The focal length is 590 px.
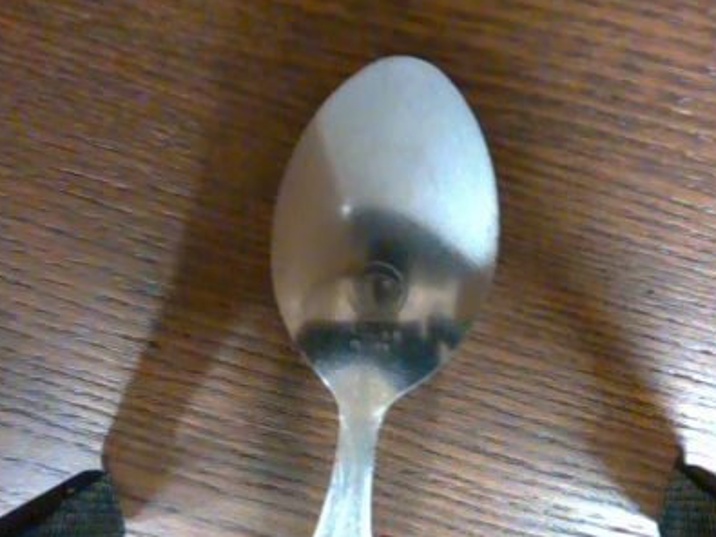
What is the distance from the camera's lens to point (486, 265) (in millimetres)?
75

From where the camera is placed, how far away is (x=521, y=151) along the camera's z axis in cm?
7.9

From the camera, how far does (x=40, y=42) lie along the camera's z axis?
0.263ft

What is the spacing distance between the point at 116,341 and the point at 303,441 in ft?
0.107

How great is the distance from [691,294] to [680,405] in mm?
18

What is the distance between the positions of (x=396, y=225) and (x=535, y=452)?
46 mm

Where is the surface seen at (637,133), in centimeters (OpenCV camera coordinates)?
(3.7, -1.8, 7.7)

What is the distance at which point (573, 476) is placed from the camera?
92 mm

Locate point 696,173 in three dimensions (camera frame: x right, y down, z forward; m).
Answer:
(0.046, -0.013, 0.078)

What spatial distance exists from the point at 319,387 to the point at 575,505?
47mm

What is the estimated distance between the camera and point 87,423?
0.096 metres

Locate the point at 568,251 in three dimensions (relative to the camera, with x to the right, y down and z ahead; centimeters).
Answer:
(3.0, -0.2, 8.2)

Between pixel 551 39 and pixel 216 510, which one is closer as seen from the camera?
pixel 551 39

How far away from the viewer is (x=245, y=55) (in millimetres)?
78

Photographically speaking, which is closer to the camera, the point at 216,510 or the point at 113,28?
the point at 113,28

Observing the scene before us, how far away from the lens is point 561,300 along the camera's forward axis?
8.4 cm

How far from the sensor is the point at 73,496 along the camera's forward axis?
3.31 inches

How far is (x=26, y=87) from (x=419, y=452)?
0.077 m

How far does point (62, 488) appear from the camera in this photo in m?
0.086

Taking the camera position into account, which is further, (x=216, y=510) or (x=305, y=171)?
(x=216, y=510)

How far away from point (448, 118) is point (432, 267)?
1.9 cm
